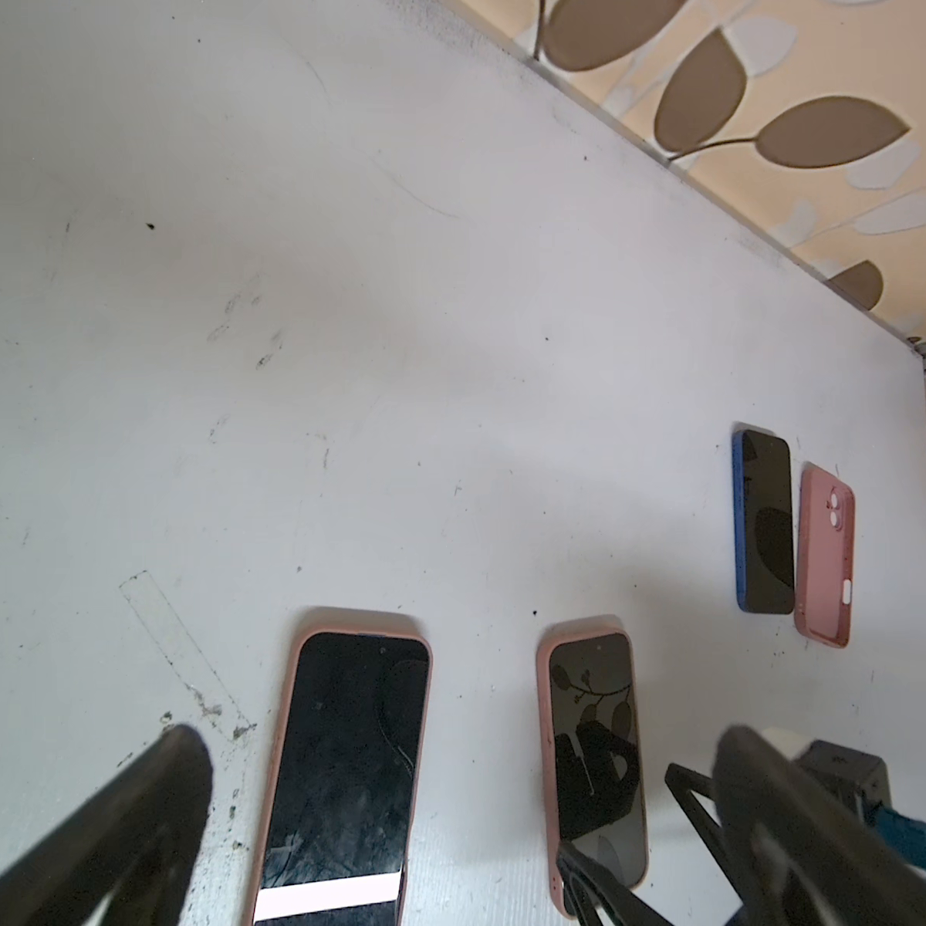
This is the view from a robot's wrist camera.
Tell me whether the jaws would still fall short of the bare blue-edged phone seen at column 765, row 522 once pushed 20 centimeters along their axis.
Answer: Yes.
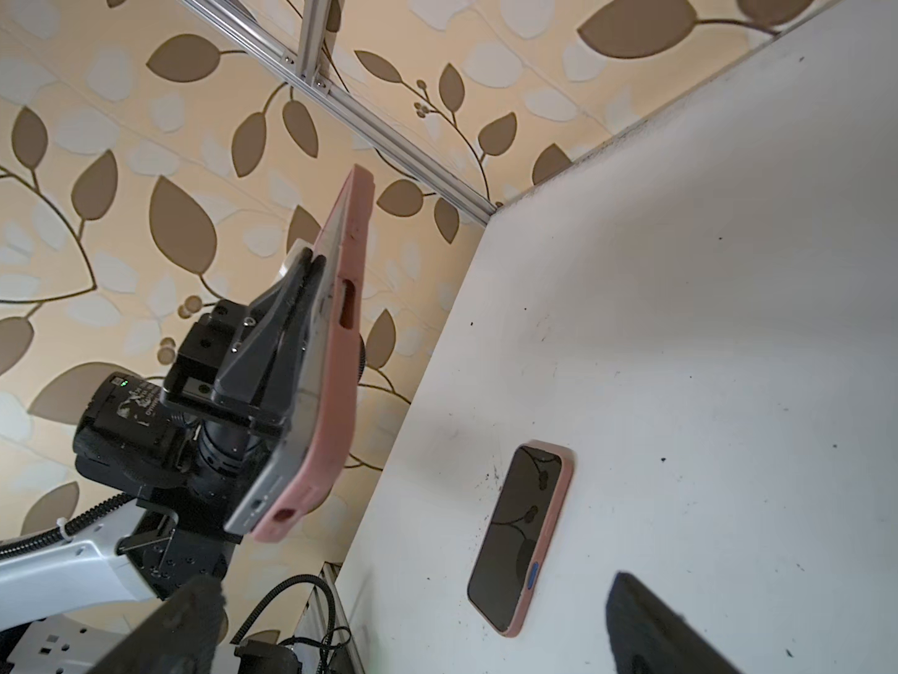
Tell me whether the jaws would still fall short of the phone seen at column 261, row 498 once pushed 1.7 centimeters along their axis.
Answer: Yes.
